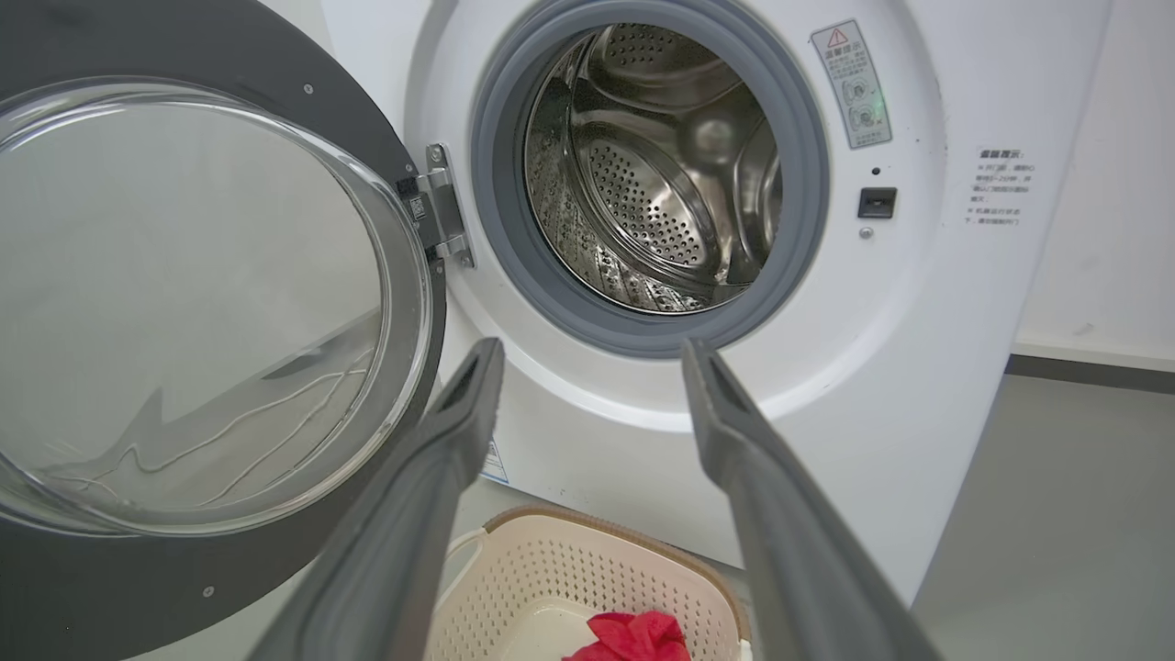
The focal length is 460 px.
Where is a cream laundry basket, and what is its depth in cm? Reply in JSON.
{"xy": [561, 567], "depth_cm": 55.8}
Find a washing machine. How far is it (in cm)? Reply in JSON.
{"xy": [332, 186], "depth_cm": 41.7}
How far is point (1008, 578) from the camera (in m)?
0.52
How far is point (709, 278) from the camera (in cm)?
80.4
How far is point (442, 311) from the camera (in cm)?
53.2
